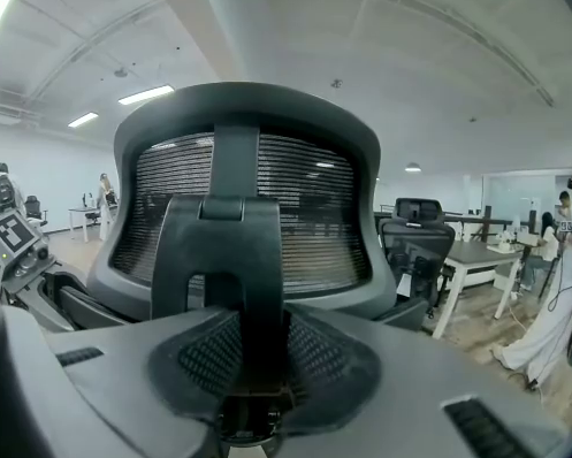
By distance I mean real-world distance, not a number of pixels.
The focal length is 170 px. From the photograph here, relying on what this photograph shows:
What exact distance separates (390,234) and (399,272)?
0.288 meters

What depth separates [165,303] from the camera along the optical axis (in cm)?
9.8

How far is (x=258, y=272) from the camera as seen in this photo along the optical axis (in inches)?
4.28

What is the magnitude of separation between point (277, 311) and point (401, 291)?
1361 mm

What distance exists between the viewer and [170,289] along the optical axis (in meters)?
0.099

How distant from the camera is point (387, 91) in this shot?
2.727 meters

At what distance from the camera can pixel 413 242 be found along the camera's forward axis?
104.2 centimetres

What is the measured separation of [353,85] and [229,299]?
13.521ft

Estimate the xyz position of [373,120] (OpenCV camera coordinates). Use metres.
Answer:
(2.408, -2.847, 3.910)

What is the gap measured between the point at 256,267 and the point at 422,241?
1.267 metres

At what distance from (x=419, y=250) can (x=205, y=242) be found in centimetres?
132.5

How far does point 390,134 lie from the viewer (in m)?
4.476

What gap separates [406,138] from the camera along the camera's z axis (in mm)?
4463

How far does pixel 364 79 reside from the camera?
249.8 cm

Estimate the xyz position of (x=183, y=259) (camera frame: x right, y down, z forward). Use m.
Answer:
(-0.067, 0.021, 0.102)

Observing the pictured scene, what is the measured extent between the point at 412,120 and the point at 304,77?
316.7cm

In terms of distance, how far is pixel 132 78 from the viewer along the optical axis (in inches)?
77.04

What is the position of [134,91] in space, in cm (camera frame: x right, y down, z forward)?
(-337.9, -305.8, 232.2)
